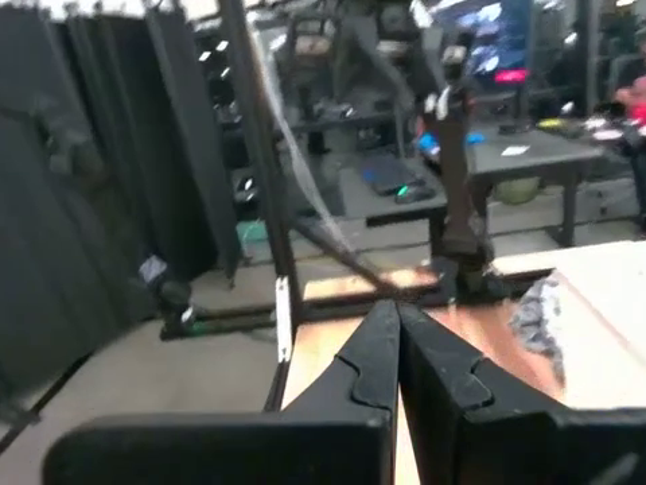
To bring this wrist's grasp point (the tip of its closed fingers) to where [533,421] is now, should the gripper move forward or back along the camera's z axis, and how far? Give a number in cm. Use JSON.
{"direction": "back", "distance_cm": 6.9}

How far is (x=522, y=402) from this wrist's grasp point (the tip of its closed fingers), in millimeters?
51

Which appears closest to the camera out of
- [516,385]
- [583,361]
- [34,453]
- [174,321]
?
[516,385]

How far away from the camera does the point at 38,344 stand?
2.41 m

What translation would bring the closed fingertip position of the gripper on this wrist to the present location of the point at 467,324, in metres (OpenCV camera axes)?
(0.252, 0.134, 0.689)

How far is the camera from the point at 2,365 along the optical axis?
2.28 meters

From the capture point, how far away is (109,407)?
7.507 ft

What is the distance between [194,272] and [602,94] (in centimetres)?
347.5

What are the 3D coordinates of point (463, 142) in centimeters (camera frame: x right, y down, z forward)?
(22.4, -15.9, 67.6)

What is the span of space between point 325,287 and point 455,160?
1.476 feet

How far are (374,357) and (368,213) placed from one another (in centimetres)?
125.9

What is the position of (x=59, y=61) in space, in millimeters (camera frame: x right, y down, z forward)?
(-1343, -929, 2347)

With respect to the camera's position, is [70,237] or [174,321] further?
[70,237]

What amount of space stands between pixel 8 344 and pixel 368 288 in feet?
7.05

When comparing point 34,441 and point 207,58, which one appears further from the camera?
point 207,58

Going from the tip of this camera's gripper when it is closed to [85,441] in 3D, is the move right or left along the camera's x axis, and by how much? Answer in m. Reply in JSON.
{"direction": "left", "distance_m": 0.039}

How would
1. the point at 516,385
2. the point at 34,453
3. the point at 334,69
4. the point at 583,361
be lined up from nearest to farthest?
1. the point at 516,385
2. the point at 334,69
3. the point at 583,361
4. the point at 34,453

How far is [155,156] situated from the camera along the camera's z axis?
115.46 inches

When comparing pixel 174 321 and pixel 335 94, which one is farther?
pixel 174 321

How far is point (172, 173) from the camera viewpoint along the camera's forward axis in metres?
3.05

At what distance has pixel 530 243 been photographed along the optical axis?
2859 mm

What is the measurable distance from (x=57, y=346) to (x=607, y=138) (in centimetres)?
314.8

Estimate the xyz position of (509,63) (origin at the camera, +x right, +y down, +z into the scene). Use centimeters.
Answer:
(54.6, -52.2, 122.9)

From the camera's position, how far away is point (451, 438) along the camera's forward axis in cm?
6.2

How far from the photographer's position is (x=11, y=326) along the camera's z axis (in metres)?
2.29

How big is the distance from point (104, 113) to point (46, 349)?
133.3 centimetres

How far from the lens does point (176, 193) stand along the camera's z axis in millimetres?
3098
